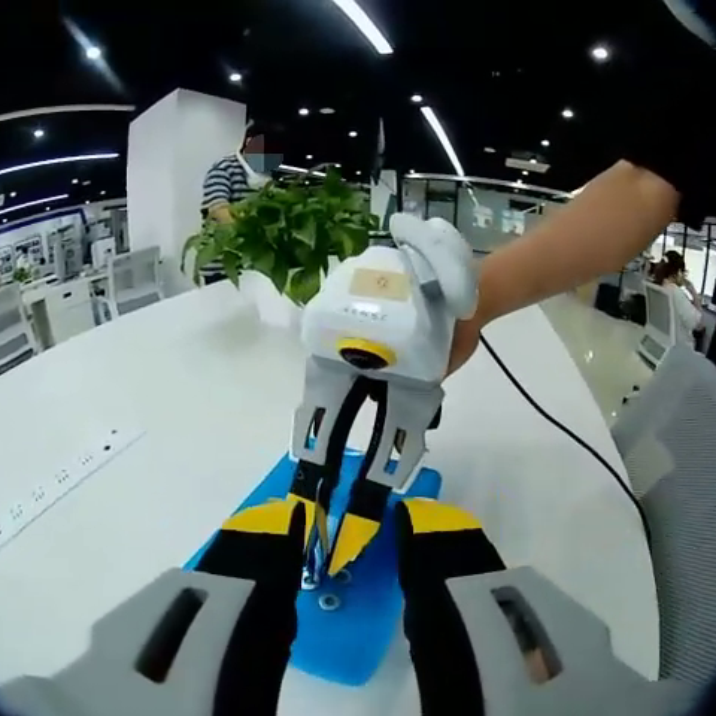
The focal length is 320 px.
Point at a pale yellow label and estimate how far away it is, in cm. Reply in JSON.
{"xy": [369, 282], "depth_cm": 13.1}
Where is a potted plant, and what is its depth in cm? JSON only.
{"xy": [300, 223], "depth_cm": 49.9}
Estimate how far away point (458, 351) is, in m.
0.201
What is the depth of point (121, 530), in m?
0.197
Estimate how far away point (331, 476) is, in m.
0.183
